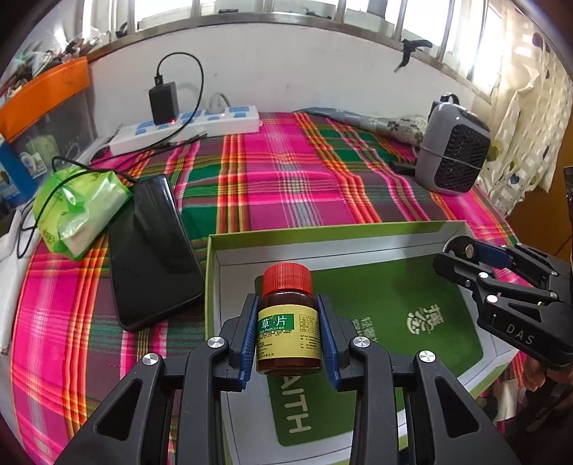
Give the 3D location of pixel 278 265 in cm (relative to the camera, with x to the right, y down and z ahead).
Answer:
(-0.4, 1.2, 11.6)

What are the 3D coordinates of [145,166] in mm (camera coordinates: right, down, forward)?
(-189, -104, 242)

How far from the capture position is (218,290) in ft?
0.471

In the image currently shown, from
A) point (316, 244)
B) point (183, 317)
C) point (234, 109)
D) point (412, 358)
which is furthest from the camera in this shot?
point (234, 109)

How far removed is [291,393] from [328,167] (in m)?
0.244

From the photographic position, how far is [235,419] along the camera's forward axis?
95mm

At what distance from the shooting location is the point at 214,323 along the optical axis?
11.6 cm

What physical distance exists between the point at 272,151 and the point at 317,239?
175mm

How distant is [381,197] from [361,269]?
4.44 inches

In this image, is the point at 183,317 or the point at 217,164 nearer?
the point at 183,317

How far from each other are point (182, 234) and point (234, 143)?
177mm

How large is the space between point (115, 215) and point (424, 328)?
29.5cm

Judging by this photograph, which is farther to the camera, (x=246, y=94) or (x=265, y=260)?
(x=246, y=94)

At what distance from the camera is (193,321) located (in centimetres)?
13.2

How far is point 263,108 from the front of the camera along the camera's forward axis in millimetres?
392

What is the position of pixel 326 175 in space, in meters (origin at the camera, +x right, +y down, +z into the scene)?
(0.045, -0.076, 0.236)

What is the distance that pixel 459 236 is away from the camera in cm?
14.2

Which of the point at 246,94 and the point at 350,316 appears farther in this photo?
the point at 246,94

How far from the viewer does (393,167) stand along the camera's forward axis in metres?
0.284

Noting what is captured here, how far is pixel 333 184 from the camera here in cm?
23.1

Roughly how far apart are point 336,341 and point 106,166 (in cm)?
37.9

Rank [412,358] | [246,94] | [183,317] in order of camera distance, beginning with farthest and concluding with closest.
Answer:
[246,94] > [183,317] > [412,358]

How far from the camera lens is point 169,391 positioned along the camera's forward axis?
0.061 metres
